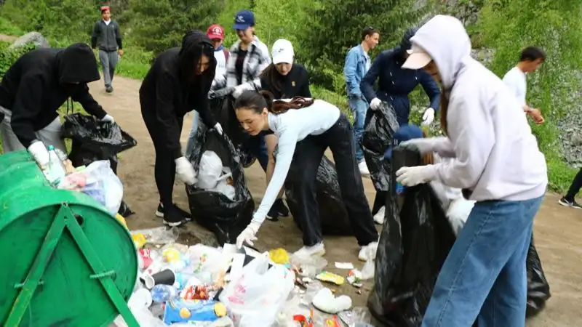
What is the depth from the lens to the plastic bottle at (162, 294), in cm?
249.0
